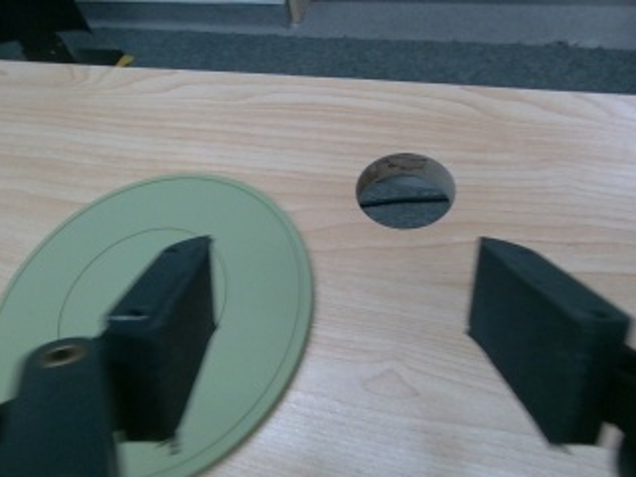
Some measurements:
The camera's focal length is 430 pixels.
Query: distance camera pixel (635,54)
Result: 42.6 in
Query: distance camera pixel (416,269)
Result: 7.8 in
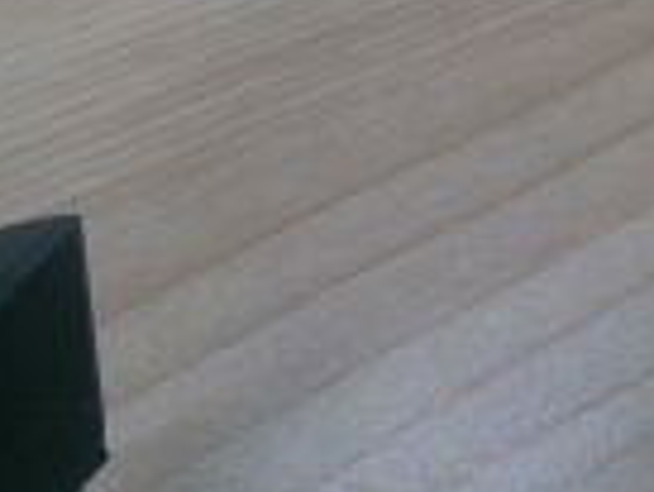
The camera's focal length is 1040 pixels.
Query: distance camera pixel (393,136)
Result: 5.6 in
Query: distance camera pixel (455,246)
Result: 5.3 in
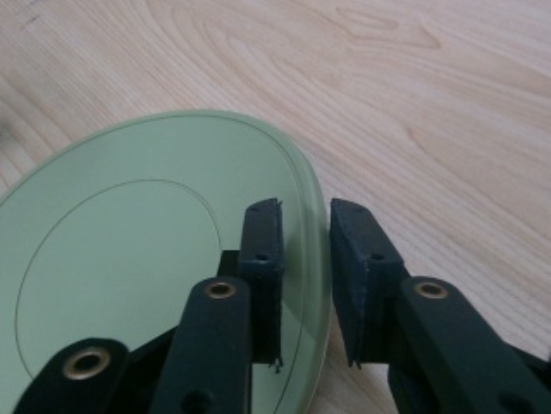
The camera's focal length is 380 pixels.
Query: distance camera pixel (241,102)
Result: 7.3 in
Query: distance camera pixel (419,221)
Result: 5.5 in
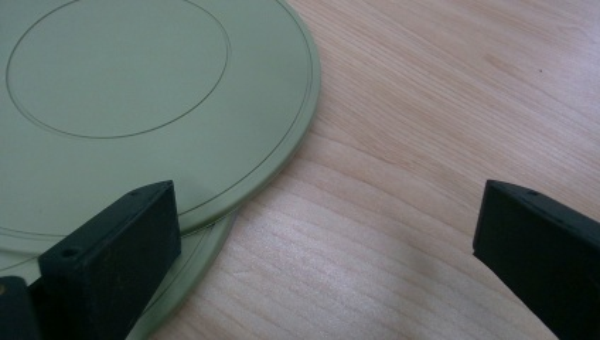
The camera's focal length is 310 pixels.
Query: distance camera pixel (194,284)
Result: 3.7 in
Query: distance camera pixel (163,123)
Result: 3.9 in
